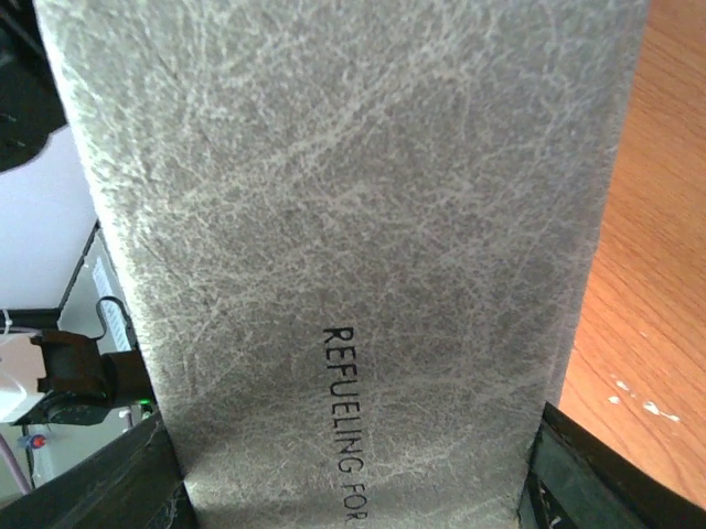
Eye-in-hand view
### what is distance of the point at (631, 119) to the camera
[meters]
0.233 m

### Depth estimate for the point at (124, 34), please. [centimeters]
4.4 cm

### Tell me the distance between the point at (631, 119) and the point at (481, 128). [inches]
9.3 in

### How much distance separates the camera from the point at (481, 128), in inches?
2.0 in

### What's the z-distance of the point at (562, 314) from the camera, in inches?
2.5 in

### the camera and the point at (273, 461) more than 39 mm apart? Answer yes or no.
Yes

